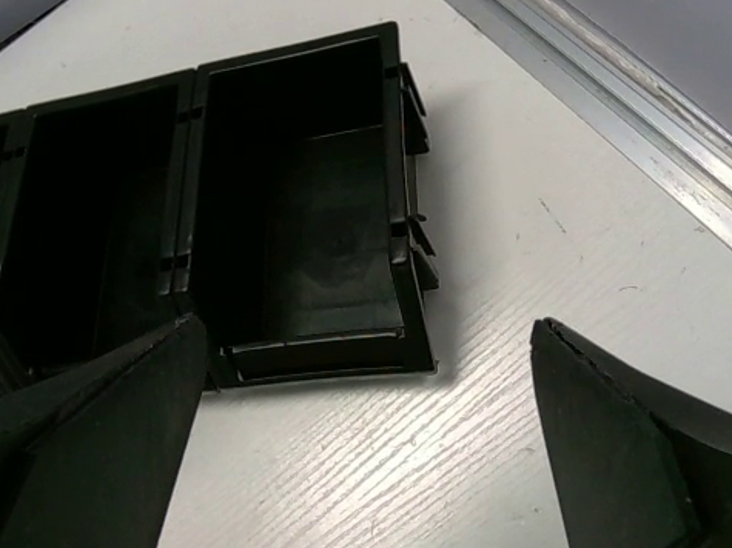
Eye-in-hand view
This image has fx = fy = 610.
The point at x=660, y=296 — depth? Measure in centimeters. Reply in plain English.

Along the camera's viewing axis, the point at x=660, y=296 is 30.3 cm out.

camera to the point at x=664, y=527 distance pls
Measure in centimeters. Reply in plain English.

Measured from the camera, the point at x=664, y=527 is 7.6 cm away.

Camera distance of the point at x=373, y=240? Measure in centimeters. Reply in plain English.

Along the camera's viewing axis, the point at x=373, y=240 is 36.3 cm out.

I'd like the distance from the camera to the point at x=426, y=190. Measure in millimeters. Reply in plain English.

Measured from the camera, the point at x=426, y=190 is 365 mm away.

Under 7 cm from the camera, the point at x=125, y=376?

No.

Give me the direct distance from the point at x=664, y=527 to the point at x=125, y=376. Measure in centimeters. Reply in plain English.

The real-world distance between the point at x=664, y=527 and the point at x=125, y=376 is approximately 8.8 cm.

